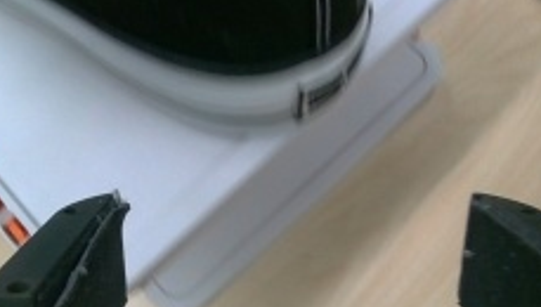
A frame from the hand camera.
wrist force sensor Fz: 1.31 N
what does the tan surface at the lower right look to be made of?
wood or wood-look laminate

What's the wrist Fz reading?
1.31 N

Tell me how far into the scene the surface at 416,152 sits, measured from the camera. (Unit: mm) Digits only.
335

Distance, the surface at 416,152 to the surface at 329,227 in mm? Digits only.
76

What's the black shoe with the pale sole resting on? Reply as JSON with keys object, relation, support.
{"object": "black shoe", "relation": "on", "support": "flat white surface"}

What is the distance between the camera and the white two-level rack located at 74,135 in mm? Digits only.
154

Next, the distance between the white two-level rack located at 74,135 and the surface at 414,277. (Unit: mm) Digits only.
228

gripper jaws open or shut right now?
open

